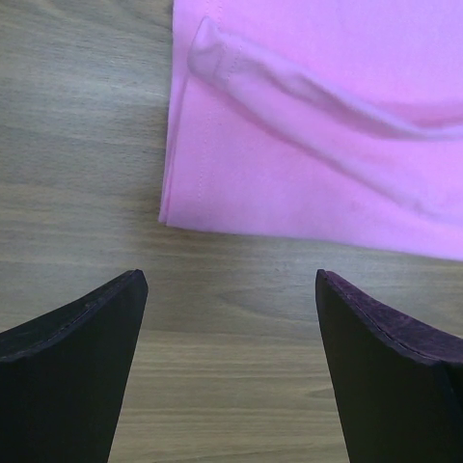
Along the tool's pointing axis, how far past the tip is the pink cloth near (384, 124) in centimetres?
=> It's 9 cm.
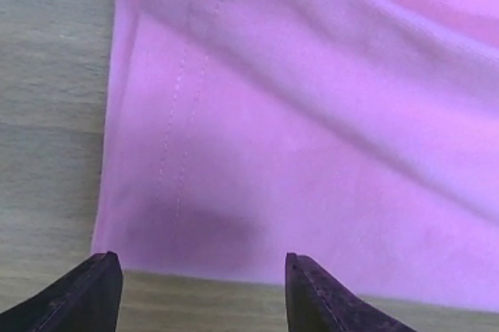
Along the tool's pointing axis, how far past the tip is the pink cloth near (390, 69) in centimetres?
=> It's 5 cm.
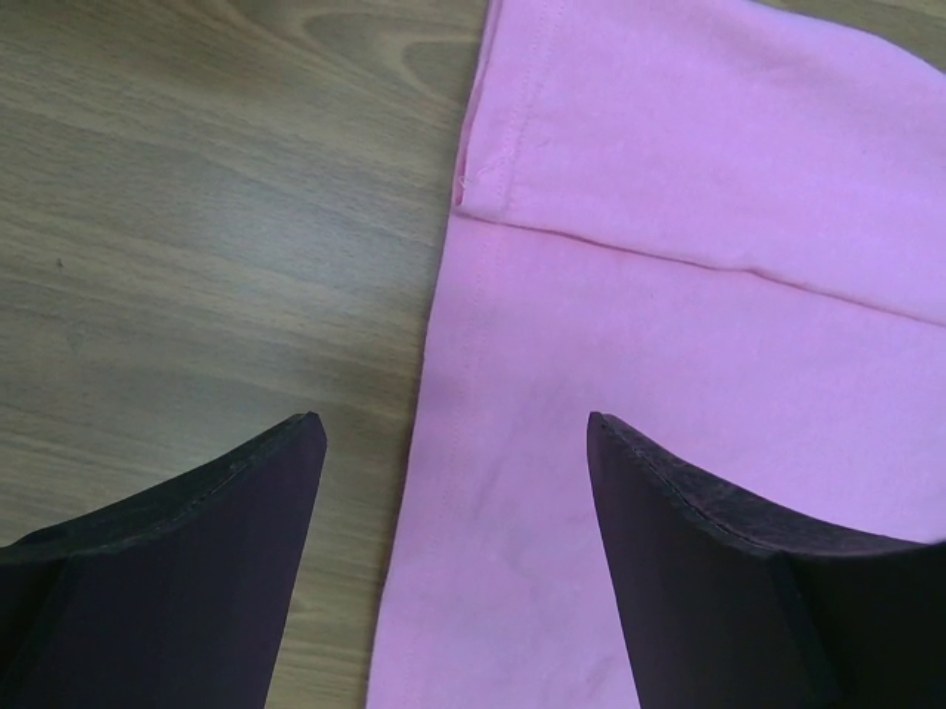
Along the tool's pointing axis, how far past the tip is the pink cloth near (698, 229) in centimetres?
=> It's 10 cm.
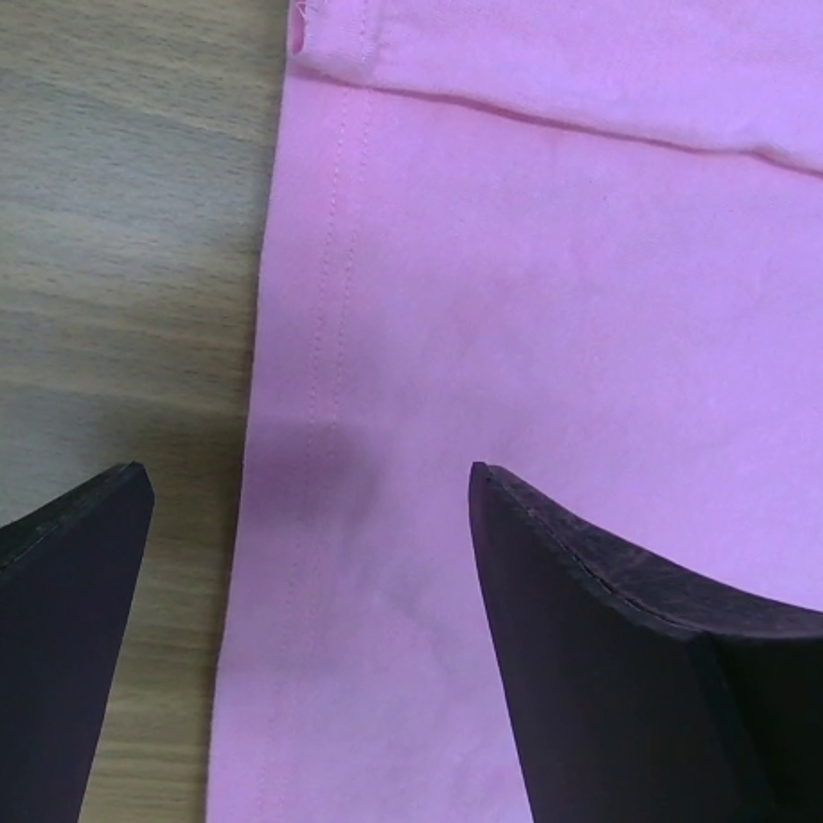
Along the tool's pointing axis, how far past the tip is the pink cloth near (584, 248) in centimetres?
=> It's 6 cm.
